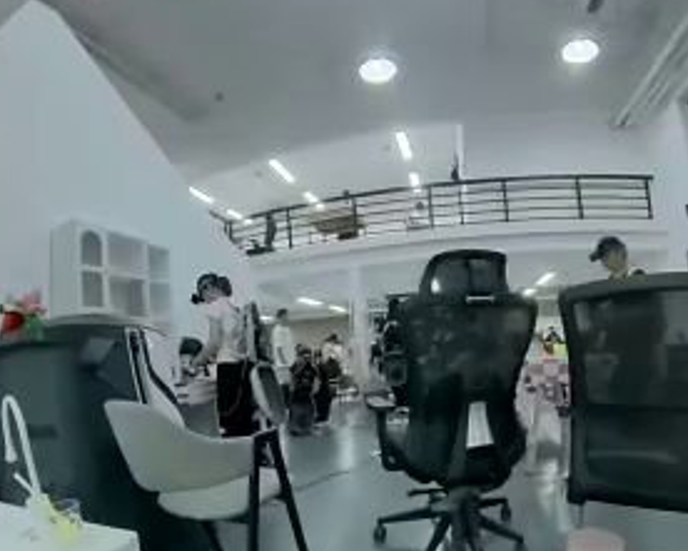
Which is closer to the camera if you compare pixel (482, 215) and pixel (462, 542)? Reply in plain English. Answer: Weighing pixel (482, 215) against pixel (462, 542) for camera distance, the nearer is pixel (462, 542).
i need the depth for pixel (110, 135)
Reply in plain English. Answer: Pixel (110, 135) sits 9.9 ft from the camera.
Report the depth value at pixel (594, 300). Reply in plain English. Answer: Pixel (594, 300) is at a depth of 2.6 ft.
